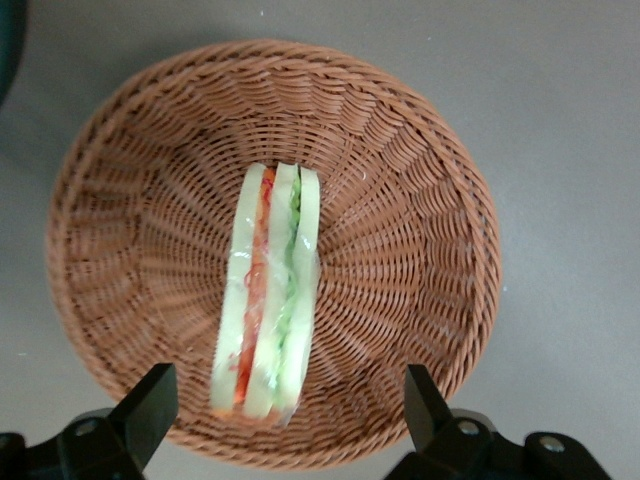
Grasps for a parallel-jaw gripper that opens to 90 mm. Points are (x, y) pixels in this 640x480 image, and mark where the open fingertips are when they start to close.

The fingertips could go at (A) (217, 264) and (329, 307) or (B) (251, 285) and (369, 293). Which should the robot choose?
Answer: A

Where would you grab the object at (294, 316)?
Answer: [[213, 282], [332, 298]]

